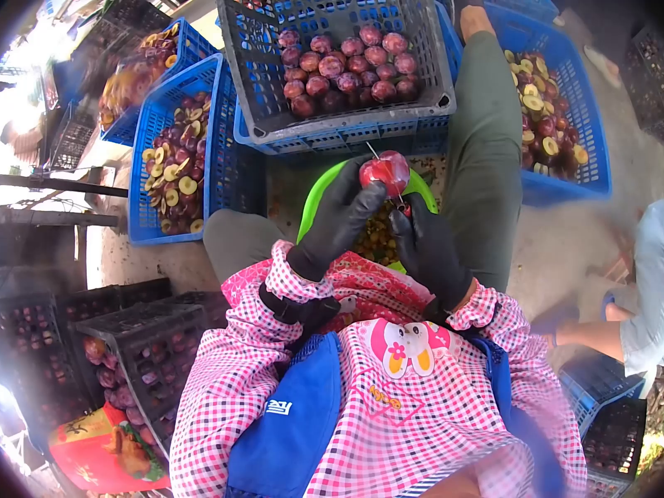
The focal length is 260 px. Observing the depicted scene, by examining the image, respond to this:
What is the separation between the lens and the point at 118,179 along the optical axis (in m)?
1.025

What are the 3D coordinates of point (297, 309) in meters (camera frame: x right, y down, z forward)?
(-0.047, 0.081, 0.333)

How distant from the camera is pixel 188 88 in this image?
2.141 feet

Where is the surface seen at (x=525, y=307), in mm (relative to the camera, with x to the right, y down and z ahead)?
(633, 188, 641)

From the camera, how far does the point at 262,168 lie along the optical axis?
78.8cm

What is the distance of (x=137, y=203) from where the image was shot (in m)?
0.630

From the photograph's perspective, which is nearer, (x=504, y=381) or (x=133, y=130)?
(x=504, y=381)

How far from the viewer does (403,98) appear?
0.455 meters

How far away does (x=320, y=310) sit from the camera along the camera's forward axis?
34.6cm

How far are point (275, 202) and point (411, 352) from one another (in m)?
0.674

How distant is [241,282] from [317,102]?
417 mm

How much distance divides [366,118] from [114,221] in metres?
1.336

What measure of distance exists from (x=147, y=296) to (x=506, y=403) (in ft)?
3.609

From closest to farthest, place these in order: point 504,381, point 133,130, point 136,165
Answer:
point 504,381
point 136,165
point 133,130

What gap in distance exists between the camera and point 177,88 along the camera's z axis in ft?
2.119

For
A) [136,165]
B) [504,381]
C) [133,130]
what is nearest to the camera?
[504,381]

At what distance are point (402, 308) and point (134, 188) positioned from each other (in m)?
0.838

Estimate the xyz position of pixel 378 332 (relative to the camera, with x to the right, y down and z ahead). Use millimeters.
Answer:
(55, 100, 290)

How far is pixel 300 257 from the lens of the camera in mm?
303

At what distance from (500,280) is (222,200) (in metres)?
0.675

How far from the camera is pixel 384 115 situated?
356 mm

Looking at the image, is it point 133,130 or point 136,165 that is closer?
point 136,165
